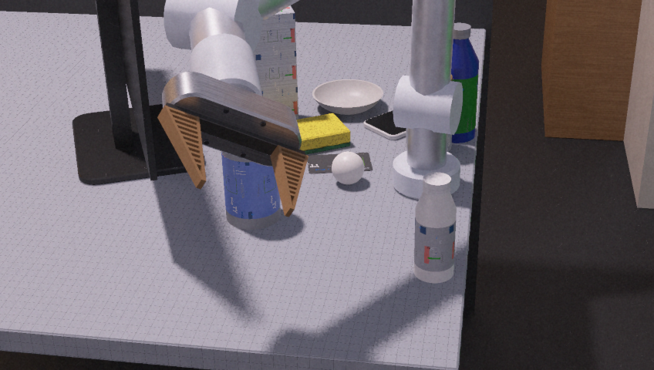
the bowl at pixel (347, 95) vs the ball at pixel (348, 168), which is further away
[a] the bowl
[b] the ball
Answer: [a] the bowl
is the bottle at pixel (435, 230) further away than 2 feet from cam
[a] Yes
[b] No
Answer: [a] Yes
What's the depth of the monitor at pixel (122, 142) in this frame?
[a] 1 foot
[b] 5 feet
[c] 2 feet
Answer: [b] 5 feet
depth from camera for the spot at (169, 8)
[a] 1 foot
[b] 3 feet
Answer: [b] 3 feet
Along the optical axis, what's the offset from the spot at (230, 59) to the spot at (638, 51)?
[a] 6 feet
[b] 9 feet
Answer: [a] 6 feet
